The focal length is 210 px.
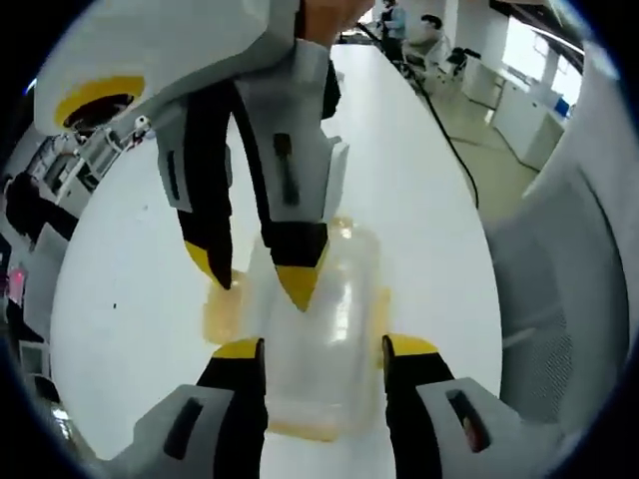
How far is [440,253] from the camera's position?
9.27 inches

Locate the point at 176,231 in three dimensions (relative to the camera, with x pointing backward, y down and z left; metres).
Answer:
(-0.284, -0.015, 0.242)

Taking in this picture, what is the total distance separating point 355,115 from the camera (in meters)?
0.41

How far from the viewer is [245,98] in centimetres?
5.4

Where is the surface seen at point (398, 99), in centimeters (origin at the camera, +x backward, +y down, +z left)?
(-45.9, -38.3, -20.1)

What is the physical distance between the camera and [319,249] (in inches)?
3.73

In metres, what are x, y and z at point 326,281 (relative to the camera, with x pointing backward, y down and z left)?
(-0.230, 0.046, -0.002)

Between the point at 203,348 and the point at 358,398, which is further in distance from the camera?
the point at 203,348

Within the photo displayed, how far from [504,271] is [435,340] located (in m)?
0.16

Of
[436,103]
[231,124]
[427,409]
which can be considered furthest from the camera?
[436,103]

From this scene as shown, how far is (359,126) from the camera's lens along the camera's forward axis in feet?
1.25

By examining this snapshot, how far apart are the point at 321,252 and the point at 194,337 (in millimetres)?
219

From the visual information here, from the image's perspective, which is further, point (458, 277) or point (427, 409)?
point (458, 277)

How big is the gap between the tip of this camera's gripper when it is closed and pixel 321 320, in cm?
9.1

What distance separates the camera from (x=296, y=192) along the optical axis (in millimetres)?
73

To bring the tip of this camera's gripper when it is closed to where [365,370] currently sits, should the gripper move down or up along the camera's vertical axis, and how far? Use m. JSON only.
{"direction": "down", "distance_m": 0.079}

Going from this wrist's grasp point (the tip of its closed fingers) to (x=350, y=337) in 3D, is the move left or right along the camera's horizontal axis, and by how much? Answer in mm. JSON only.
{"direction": "right", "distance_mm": 29}

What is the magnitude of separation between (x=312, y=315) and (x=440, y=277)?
154mm

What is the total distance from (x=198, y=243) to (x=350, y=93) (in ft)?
1.87

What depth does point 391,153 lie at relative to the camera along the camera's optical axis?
13.11 inches

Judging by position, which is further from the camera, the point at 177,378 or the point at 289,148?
the point at 177,378

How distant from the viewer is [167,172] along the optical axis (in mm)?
83

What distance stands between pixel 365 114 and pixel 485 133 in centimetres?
242.1

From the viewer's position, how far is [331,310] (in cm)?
21.4

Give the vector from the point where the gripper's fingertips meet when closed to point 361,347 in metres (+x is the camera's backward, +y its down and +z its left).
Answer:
(-0.068, 0.057, -0.040)

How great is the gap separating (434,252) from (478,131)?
254.3 cm

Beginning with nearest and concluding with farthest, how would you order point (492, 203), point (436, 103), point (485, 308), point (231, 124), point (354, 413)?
point (354, 413)
point (485, 308)
point (231, 124)
point (492, 203)
point (436, 103)
